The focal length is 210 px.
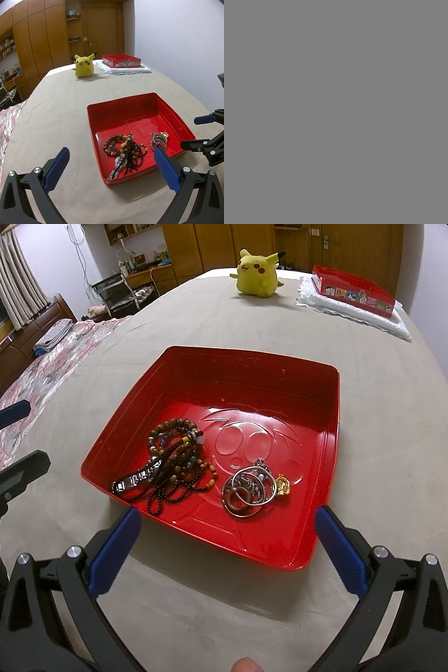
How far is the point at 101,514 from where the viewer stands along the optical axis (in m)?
0.240

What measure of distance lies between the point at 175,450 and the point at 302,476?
157mm

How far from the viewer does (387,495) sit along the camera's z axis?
0.197m

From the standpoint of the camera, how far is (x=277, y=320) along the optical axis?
42.2cm

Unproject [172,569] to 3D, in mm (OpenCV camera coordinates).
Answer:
(-56, 130, 196)

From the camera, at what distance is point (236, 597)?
0.174 metres

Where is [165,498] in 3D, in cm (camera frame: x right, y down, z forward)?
(-6.9, 6.1, 24.1)

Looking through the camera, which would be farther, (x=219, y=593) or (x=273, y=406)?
(x=273, y=406)

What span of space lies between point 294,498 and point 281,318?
427 millimetres

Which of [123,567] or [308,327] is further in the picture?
[308,327]

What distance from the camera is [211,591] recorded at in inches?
7.09

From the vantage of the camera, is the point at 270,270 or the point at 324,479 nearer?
the point at 324,479

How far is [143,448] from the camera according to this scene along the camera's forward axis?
0.283 m

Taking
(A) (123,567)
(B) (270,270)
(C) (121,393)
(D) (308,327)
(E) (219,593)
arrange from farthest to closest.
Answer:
(B) (270,270), (D) (308,327), (C) (121,393), (A) (123,567), (E) (219,593)

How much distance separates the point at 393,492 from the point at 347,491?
70 millimetres

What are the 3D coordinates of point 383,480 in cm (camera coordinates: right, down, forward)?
(19.8, 4.1, 20.7)

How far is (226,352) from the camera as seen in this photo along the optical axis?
27.1 centimetres

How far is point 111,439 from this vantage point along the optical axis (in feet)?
0.787

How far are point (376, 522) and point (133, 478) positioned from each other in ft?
0.991

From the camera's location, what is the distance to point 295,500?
0.218 m

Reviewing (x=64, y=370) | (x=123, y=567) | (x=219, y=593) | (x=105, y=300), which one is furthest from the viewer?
(x=105, y=300)

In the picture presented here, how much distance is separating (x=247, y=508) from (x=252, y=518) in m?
0.012

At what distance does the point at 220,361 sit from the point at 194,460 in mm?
147
